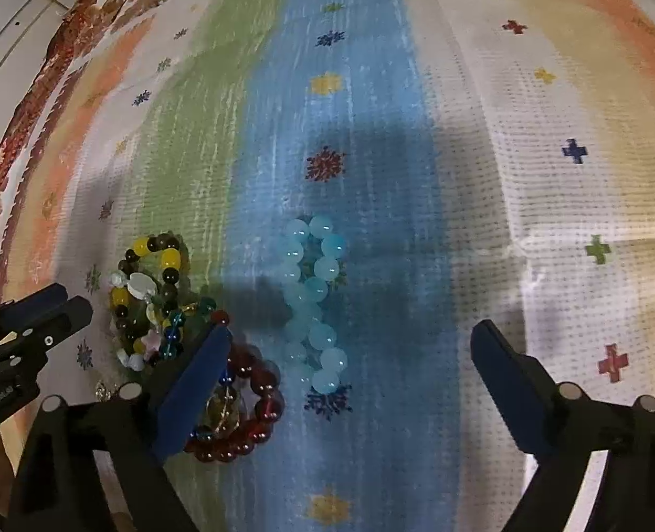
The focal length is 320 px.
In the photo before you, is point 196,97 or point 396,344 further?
point 196,97

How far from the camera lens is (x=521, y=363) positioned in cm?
7.4

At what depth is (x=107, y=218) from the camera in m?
0.213

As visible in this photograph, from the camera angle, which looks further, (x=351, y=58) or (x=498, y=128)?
(x=351, y=58)

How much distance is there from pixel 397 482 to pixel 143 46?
504 millimetres

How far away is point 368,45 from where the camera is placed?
18.6 centimetres

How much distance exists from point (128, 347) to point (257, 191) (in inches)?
4.90

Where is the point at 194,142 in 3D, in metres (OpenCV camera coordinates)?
(-0.096, -0.085, 0.203)

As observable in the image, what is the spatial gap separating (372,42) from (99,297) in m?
0.271

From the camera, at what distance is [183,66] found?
24.5 centimetres

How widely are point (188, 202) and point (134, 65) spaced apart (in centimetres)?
27.1

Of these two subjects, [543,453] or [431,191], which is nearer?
[543,453]

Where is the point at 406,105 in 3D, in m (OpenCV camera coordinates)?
(0.044, -0.091, 0.163)

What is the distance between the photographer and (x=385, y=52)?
0.179m

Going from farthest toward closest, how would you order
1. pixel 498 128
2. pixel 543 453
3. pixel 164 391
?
1. pixel 498 128
2. pixel 164 391
3. pixel 543 453

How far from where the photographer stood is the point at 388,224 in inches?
5.91

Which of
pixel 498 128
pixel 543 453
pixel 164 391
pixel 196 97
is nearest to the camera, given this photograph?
pixel 543 453

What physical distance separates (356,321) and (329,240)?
0.134ft

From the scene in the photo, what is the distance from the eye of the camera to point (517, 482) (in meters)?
0.101

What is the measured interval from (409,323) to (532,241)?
0.070 m

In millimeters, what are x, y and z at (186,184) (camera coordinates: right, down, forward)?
(-94, -52, 194)

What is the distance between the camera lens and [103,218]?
0.215 meters

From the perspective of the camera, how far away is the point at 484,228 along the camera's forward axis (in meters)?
0.136
